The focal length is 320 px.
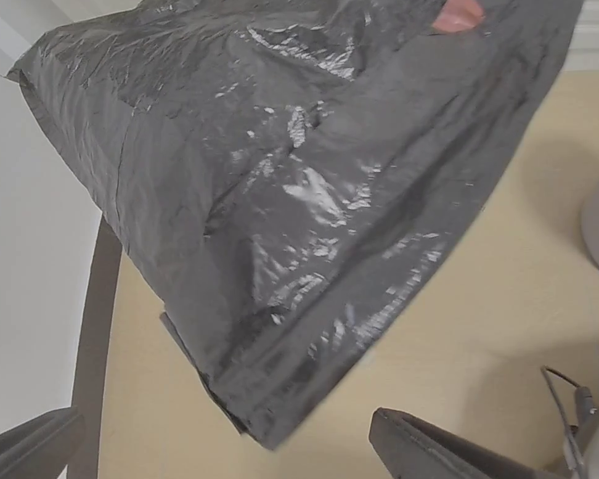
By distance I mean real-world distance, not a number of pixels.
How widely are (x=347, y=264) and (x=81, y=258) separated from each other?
0.756 meters

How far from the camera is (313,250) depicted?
0.107m

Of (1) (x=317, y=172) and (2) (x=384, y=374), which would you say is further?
(2) (x=384, y=374)

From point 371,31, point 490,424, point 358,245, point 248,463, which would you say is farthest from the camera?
point 248,463

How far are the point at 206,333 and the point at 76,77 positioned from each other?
17.9 centimetres

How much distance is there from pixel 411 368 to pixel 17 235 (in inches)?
30.97

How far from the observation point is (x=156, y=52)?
0.448 feet

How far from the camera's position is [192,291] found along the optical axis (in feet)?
0.373

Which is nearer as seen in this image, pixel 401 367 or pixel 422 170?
pixel 422 170

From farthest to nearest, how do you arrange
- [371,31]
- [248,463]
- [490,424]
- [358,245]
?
[248,463] > [490,424] > [371,31] > [358,245]

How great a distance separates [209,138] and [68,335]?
70.8 centimetres

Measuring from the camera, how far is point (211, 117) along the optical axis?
0.117 metres

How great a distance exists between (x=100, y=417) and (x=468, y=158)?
0.840 m

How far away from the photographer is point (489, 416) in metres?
0.434

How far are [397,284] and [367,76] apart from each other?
8.5 cm

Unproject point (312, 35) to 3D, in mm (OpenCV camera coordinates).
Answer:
(9, -88, 128)

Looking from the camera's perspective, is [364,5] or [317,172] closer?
[317,172]

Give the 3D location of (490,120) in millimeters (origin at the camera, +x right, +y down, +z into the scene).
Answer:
(83, -50, 127)

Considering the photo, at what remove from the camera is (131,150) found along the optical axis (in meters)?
0.128

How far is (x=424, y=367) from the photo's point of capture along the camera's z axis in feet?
1.619

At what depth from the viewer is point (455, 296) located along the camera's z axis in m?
0.523

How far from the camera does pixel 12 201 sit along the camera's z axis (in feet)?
1.580

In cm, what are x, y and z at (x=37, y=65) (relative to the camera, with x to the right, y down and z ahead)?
(-21.3, -15.5, 19.3)
